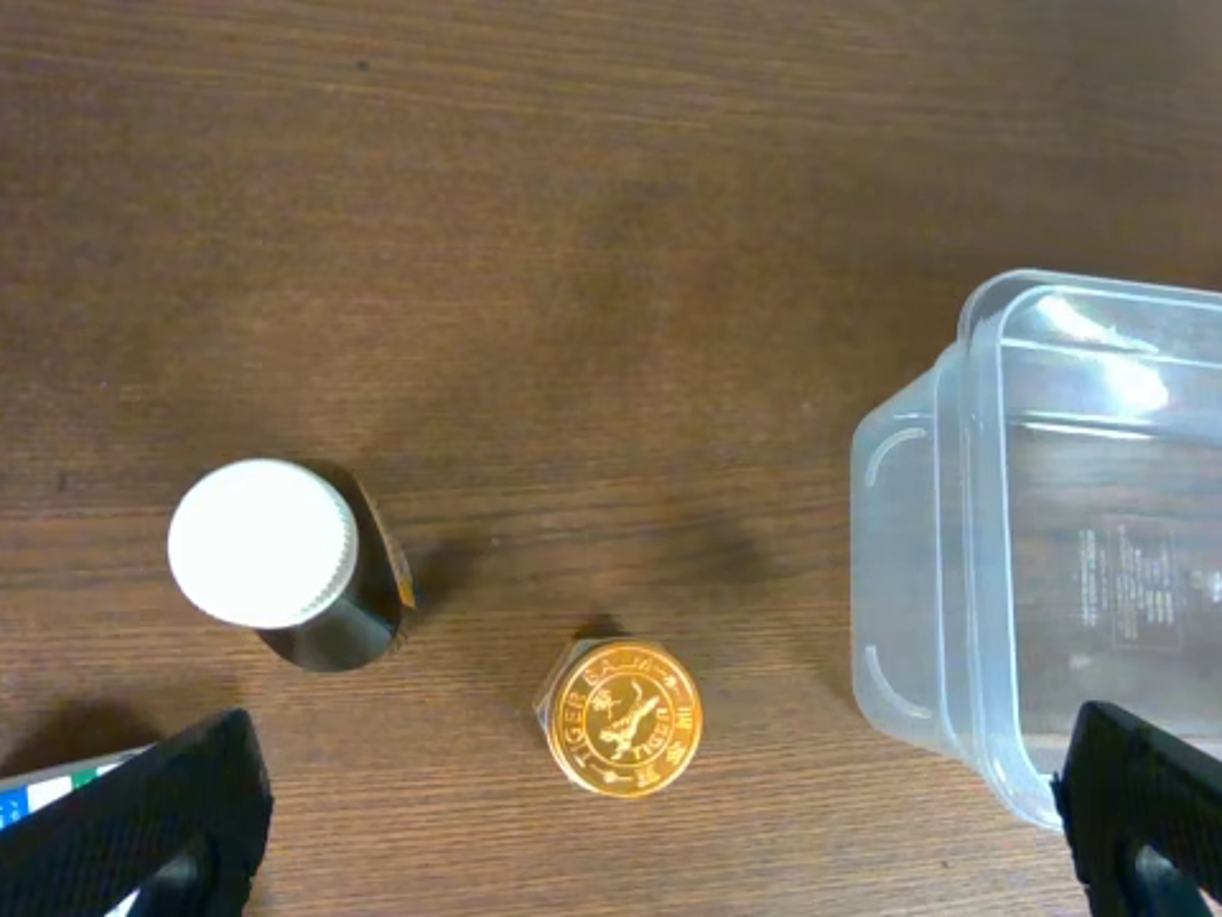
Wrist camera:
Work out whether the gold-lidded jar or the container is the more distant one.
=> The container
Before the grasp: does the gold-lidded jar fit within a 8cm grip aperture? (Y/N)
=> Y
